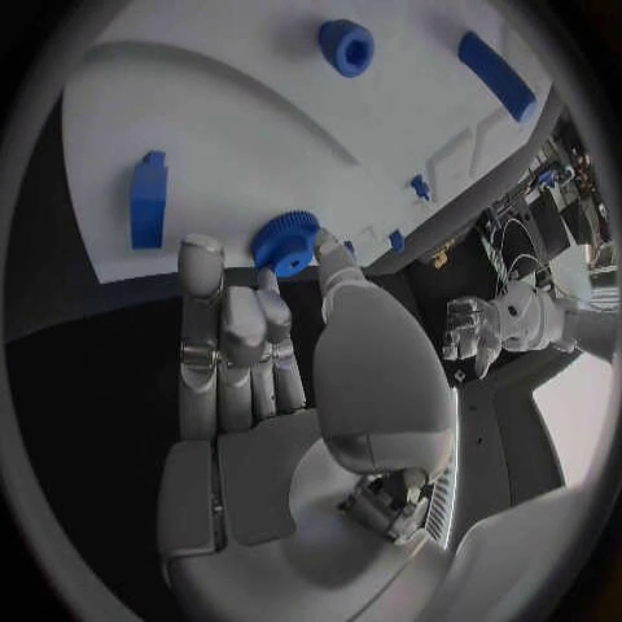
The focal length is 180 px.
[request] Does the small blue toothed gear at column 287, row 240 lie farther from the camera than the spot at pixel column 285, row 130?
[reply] yes
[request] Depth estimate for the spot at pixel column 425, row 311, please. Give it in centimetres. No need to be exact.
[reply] 230 centimetres
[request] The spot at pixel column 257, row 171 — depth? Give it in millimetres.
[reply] 78 millimetres
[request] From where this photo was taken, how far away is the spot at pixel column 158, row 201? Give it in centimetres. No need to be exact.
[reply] 4 centimetres
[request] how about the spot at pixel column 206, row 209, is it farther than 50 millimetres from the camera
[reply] yes
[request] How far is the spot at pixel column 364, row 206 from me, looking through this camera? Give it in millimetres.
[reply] 149 millimetres
